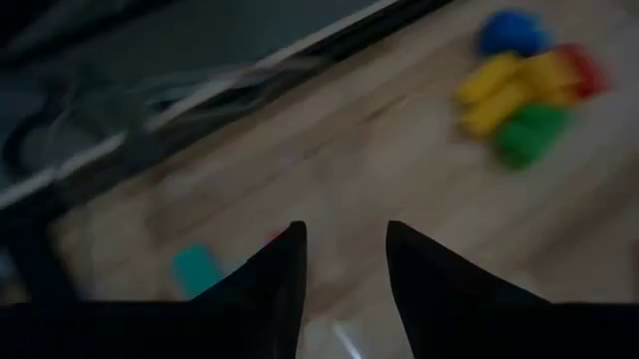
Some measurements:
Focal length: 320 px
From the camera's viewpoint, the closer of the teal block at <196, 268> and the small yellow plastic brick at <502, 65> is the teal block.
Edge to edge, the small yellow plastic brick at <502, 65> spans 1 in.
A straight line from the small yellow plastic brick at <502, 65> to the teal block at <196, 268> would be 13 in long.
